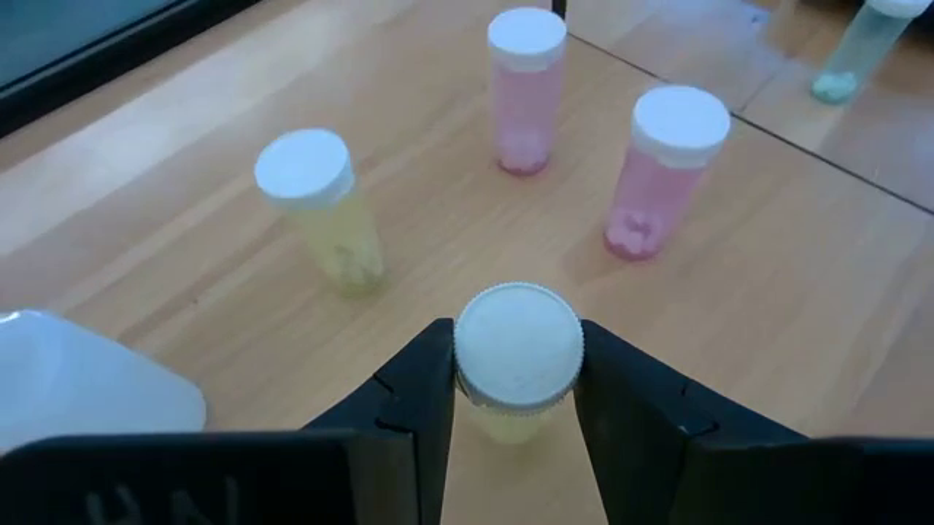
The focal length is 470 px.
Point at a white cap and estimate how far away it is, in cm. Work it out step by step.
Position in the image: (517, 346)
Opposite edges: (518, 283), (518, 410)
Size in pixels = 410 - 283 = 127 px
Actual size ≈ 2.8 cm
Distance from the camera = focal length × actual size / size in pixels = 470 × 2.8 / 127 = 10.4 cm
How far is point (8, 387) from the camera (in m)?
0.10
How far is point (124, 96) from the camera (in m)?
0.32
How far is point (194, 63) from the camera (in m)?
0.33
